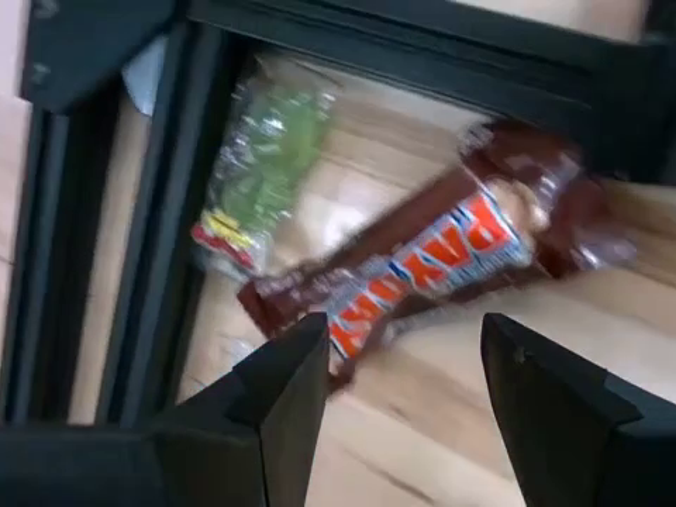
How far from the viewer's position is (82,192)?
17.1cm

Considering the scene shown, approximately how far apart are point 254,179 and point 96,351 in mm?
112

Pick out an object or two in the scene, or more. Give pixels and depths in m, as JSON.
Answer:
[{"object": "brown-and-red bar", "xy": [430, 268], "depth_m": 0.114}, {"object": "black frame rail", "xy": [71, 241], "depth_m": 0.177}]

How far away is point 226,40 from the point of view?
131 millimetres

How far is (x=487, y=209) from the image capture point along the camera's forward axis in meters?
0.105

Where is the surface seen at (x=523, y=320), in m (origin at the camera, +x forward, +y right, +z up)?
(0.120, 0.050, -0.018)

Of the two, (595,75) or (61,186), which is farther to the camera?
(61,186)

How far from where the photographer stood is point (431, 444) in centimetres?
13.7

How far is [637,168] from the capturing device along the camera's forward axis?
3.33 inches

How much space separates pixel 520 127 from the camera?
10.4 cm

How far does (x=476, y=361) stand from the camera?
12.7 cm

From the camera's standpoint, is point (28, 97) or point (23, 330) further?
point (23, 330)

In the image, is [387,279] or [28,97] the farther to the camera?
[28,97]

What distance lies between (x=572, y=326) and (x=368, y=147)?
7.4 cm

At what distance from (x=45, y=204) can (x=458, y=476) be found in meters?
0.171

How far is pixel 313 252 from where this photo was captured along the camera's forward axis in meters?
0.146

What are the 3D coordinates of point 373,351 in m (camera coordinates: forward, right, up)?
(0.133, 0.011, -0.029)

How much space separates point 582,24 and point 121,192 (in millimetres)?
157
